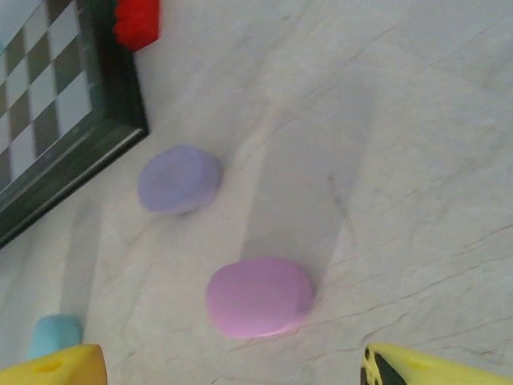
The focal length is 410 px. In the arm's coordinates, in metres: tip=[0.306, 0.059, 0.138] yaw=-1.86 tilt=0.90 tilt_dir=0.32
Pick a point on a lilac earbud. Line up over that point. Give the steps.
Lilac earbud: pixel (179, 180)
Going straight down, the gripper lands at: (389, 336)
Error right in the image ≈ -0.111 m
Error up in the image ≈ 0.094 m
Image right, in the arm's axes = (cos(yaw), sin(yaw)) = (cos(-1.86), sin(-1.86)) = (-0.285, -0.958)
Image up, in the arm's axes = (-sin(yaw), cos(yaw)) = (0.958, -0.285)
Move = error right × image right + error up × image up = -0.111 × (-0.285, -0.958) + 0.094 × (0.958, -0.285) = (0.122, 0.080) m
New position = tip + move = (0.306, 0.059) + (0.122, 0.080) = (0.428, 0.139) m
Length of the move = √(0.122² + 0.080²) = 0.146 m
Lined up before moving (within 0.02 m)? 0.146 ≥ 0.02, so no
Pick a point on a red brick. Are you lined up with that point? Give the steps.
Red brick: pixel (138, 5)
Going straight down, the gripper lands at: (389, 336)
Error right in the image ≈ -0.161 m
Error up in the image ≈ 0.255 m
Image right, in the arm's axes = (cos(yaw), sin(yaw)) = (cos(-1.86), sin(-1.86)) = (-0.285, -0.958)
Image up, in the arm's axes = (-sin(yaw), cos(yaw)) = (0.958, -0.285)
Move = error right × image right + error up × image up = -0.161 × (-0.285, -0.958) + 0.255 × (0.958, -0.285) = (0.290, 0.082) m
New position = tip + move = (0.306, 0.059) + (0.290, 0.082) = (0.596, 0.141) m
Length of the move = √(0.290² + 0.082²) = 0.301 m
Lined up (within 0.02 m)? 0.301 ≥ 0.02, so no
